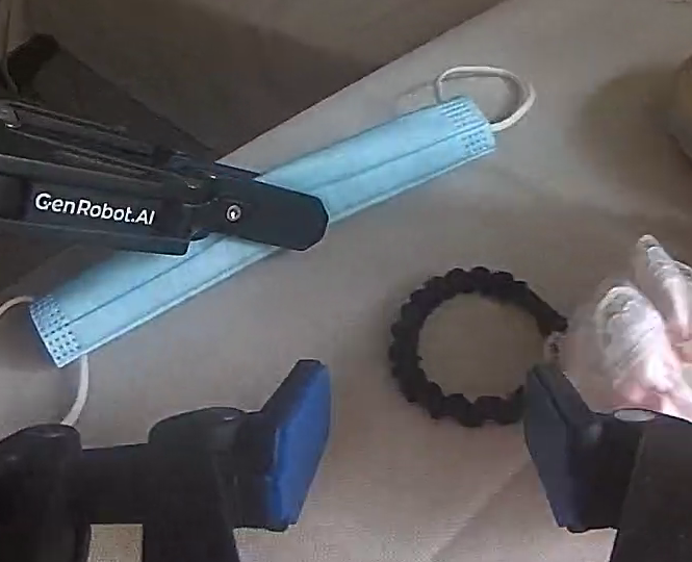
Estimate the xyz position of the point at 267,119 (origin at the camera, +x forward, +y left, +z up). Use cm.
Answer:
(69.7, 7.2, 14.6)

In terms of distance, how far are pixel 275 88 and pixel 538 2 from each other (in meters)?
0.317

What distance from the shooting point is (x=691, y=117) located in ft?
0.866

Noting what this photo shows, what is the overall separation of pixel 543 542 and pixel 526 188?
143mm

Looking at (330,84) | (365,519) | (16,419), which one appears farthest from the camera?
(330,84)

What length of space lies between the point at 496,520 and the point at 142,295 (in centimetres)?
12.6

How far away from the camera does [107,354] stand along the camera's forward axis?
253mm

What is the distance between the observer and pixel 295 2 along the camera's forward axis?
2.052 feet

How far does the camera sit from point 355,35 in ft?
1.884

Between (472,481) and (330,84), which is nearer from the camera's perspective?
(472,481)

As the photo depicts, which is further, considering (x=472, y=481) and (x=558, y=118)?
(x=558, y=118)

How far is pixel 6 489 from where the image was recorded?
80 millimetres

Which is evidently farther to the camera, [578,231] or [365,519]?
[578,231]

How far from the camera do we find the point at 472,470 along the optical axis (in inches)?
8.05

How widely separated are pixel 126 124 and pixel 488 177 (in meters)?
0.805

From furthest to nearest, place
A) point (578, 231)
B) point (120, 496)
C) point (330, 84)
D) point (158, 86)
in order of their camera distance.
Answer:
point (158, 86), point (330, 84), point (578, 231), point (120, 496)

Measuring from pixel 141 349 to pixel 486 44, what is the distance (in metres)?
0.225

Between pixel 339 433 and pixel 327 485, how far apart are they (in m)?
0.017

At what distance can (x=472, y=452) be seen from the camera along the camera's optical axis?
208mm

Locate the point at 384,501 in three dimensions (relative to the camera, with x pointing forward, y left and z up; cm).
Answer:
(20.2, -0.9, -5.9)

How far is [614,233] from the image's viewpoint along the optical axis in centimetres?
26.0

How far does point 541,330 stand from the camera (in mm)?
234

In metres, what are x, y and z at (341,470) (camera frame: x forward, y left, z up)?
(0.210, 0.002, -0.052)
